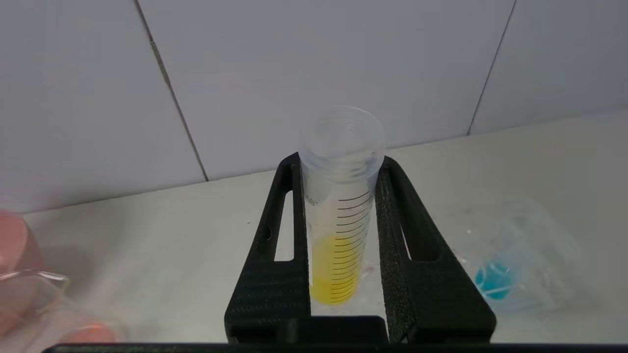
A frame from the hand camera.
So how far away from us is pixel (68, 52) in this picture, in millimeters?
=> About 307 mm
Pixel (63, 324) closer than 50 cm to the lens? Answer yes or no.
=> Yes
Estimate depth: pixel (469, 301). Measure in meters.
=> About 0.07 m
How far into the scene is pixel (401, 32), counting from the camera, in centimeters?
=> About 36 cm
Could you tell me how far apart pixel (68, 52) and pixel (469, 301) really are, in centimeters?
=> About 39 cm
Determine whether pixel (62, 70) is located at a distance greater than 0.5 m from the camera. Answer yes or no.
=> No
